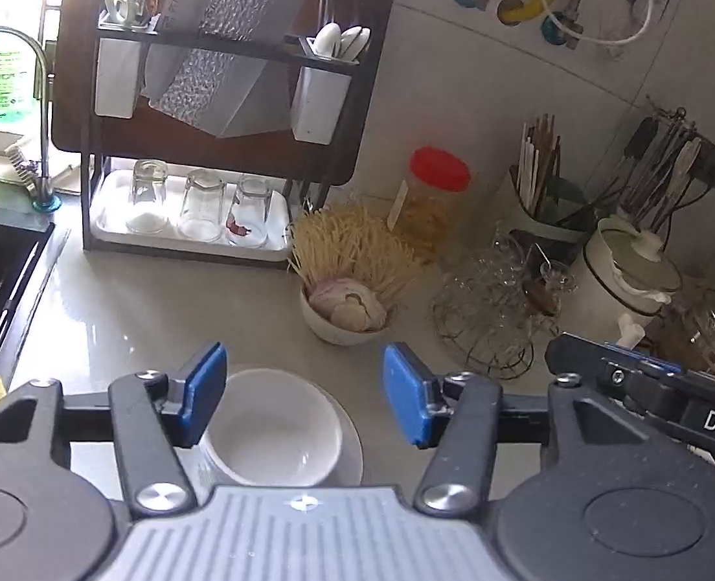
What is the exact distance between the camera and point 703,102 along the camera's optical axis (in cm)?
73.8

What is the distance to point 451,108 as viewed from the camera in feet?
2.245

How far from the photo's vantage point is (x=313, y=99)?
49.1cm

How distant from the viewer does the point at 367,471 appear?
48.2 cm

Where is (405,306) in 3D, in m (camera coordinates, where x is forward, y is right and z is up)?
(0.689, 0.068, -0.023)

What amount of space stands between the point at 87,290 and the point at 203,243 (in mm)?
164

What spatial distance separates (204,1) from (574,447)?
46.9 cm

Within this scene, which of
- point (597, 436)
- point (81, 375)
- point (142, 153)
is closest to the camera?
point (597, 436)

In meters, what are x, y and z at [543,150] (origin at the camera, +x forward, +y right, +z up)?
(0.649, 0.273, 0.195)

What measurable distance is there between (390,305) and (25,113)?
0.638m

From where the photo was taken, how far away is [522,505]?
2.34 inches

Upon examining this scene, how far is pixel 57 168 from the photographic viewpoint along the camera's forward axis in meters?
0.588

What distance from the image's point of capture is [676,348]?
64.3cm

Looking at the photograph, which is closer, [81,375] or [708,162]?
[81,375]

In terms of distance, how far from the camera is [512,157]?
0.761 m

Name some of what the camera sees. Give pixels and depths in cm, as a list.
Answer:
- white pot (630, 267): 64.0 cm
- white bowl (272, 433): 45.4 cm
- pale countertop (153, 314): 52.3 cm
- black knife rack (217, 105): 47.5 cm
- shallow white plate (352, 458): 43.4 cm
- red-lidded jar (436, 197): 68.5 cm

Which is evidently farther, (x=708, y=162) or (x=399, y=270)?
(x=708, y=162)

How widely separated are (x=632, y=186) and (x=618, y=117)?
5.06 inches
